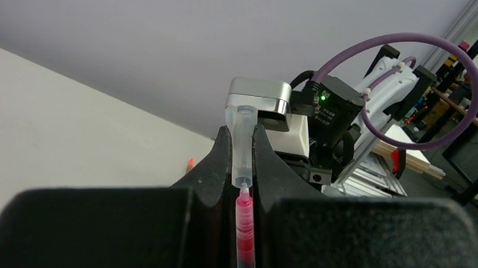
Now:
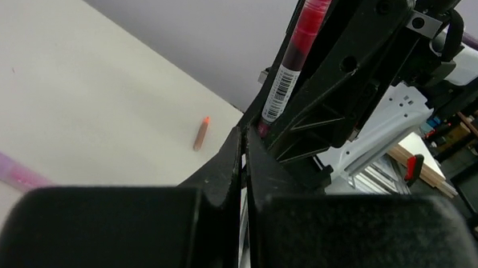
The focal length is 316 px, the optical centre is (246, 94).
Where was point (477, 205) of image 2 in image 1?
[471, 174]
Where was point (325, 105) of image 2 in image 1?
hidden
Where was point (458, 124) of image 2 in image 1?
[438, 100]
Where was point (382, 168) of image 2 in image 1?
[370, 166]
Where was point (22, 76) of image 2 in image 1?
[1, 165]
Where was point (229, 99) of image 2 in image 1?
[210, 134]
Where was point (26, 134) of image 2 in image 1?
hidden
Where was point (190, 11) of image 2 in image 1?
[156, 59]
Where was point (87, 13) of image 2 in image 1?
[56, 81]
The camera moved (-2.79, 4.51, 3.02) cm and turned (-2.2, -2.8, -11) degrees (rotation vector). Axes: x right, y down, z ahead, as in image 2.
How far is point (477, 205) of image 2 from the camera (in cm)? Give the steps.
Match in image 1: (471, 174)
Lens distortion: small
Corrected for the turn = (471, 174) rotated by (2.2, 2.8, 11) degrees = (473, 208)
Parallax in x = 473 - 477 = -4 px, too small to triangulate
Estimated depth: about 355.6 cm
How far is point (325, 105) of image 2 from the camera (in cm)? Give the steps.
Match in image 1: hidden, so can't triangulate
Estimated depth: about 19.0 cm
